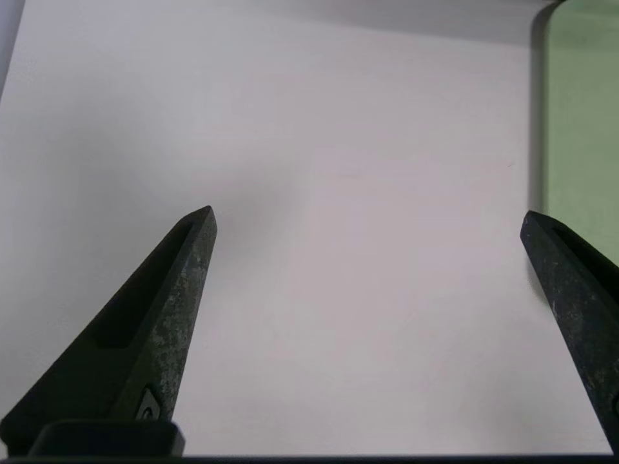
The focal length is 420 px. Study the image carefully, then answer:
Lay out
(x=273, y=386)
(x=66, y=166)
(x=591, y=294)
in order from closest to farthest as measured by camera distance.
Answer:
(x=591, y=294)
(x=273, y=386)
(x=66, y=166)

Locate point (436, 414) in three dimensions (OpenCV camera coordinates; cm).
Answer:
(9.0, 13.0, 28.8)

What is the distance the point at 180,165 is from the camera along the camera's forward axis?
32.3 cm

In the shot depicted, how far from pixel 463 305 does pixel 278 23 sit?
269 millimetres

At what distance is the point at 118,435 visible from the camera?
0.196 ft

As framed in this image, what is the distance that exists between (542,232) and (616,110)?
306mm

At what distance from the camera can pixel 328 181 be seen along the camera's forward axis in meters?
0.319

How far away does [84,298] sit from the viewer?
0.306 meters

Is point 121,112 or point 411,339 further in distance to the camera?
point 121,112

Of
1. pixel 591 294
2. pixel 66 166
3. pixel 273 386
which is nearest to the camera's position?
pixel 591 294

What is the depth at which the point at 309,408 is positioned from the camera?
0.290 metres

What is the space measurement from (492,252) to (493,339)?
0.064 m

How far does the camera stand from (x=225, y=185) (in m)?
0.320

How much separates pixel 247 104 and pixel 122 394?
0.960 ft

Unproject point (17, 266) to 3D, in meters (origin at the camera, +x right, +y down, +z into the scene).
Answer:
(-0.210, 0.025, 0.311)

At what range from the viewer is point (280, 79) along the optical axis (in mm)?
335

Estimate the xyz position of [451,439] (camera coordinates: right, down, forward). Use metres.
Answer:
(0.100, 0.146, 0.284)

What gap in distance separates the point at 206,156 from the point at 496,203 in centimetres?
22.7

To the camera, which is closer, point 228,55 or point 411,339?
point 411,339

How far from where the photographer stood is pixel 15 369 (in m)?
0.298

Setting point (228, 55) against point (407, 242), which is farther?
point (228, 55)

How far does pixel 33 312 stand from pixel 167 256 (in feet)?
0.872

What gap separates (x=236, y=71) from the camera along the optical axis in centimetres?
33.7
